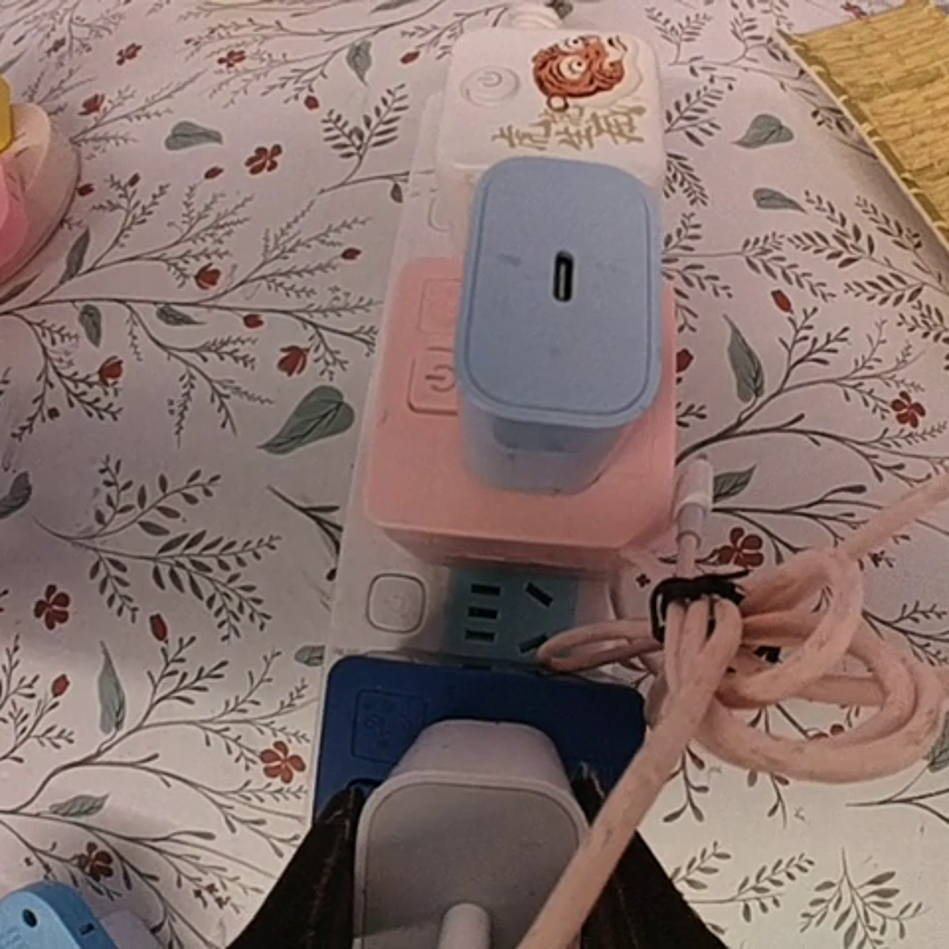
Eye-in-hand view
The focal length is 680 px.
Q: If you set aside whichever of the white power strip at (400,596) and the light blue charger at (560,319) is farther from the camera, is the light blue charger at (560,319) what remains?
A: yes
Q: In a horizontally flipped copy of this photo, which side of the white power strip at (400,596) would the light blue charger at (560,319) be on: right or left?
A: left
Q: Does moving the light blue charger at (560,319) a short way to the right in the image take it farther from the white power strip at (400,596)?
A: yes
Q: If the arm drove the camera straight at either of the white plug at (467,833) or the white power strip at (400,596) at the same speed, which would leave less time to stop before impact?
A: the white plug
